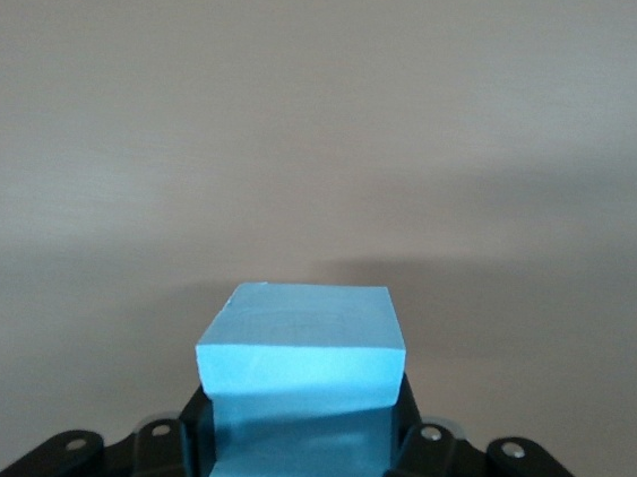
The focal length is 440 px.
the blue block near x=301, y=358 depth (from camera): 12.1cm
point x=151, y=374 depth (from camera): 26.3cm
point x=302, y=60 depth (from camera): 24.4cm
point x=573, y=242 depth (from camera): 25.0cm
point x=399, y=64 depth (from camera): 24.3cm
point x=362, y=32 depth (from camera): 24.2cm
